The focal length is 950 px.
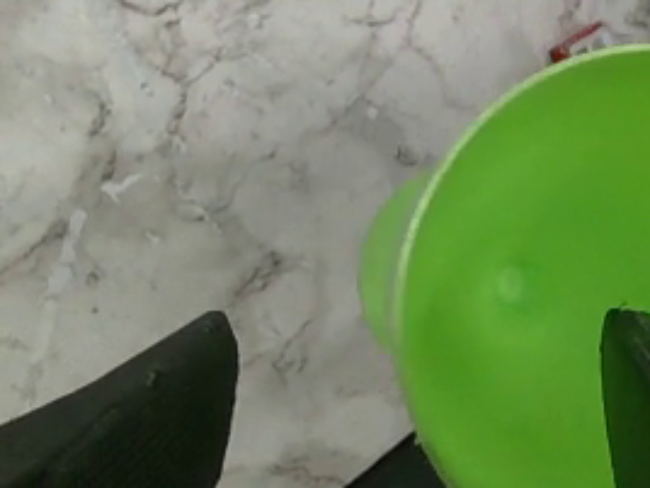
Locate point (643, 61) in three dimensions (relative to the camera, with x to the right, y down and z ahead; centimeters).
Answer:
(4.9, -2.8, 14.0)

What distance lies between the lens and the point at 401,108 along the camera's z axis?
479 mm

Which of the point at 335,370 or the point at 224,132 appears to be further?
the point at 335,370

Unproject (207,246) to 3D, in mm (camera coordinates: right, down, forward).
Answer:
(-50, 1, 430)

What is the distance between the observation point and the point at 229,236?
434 millimetres

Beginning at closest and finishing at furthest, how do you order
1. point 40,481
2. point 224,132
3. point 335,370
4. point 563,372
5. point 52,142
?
point 40,481 < point 563,372 < point 52,142 < point 224,132 < point 335,370

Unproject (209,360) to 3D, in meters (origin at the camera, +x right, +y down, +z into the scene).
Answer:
(-0.016, 0.016, 0.137)

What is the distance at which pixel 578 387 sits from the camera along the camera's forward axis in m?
0.19

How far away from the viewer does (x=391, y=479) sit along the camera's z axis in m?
0.48

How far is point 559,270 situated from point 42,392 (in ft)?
0.87

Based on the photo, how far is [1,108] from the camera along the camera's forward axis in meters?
0.39

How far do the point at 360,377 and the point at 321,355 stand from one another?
2.5 centimetres

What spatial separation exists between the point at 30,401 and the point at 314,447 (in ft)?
0.43

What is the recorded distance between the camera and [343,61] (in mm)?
463

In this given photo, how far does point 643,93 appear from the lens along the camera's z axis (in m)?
0.15

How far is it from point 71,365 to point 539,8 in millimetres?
312

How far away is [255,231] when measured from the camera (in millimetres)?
441

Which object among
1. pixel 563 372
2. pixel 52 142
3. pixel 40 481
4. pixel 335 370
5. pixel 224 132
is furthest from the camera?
pixel 335 370

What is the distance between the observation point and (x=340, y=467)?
0.46 m

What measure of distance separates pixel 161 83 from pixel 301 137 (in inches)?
2.76

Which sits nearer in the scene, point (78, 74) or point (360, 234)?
point (78, 74)

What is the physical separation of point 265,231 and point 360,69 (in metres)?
0.10
